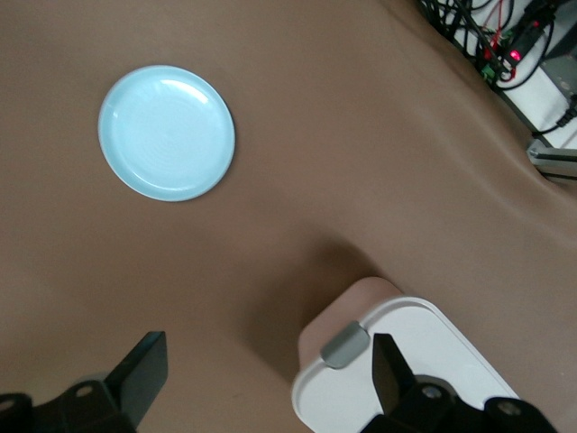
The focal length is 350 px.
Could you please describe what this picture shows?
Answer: A robot's black gripper fingers are above a brown surface with a light blue plate, a white and pinkish container with a grey clip, and some wiring in the top right corner.
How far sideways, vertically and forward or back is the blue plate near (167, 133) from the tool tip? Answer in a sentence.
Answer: To land the fingertips on the blue plate near (167, 133), translate the gripper 16.9 cm to the left, 15.8 cm up and 35.2 cm forward.
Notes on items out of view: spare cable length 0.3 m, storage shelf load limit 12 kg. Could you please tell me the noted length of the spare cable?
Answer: The spare cable's noted length is 0.3 m.
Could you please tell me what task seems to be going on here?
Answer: Possibly handling the white-lidded container
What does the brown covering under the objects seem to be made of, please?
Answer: It seems to be made of a smooth fabric or a leather-like material.
